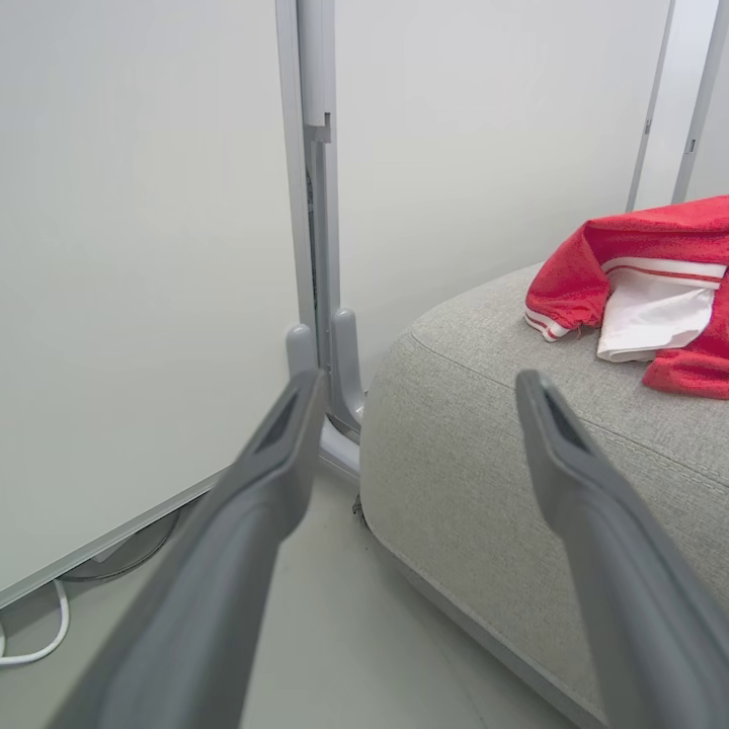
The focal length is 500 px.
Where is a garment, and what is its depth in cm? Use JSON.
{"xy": [709, 279], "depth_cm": 32.6}
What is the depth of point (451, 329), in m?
0.439
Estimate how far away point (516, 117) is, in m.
0.866
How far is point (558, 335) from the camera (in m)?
0.387
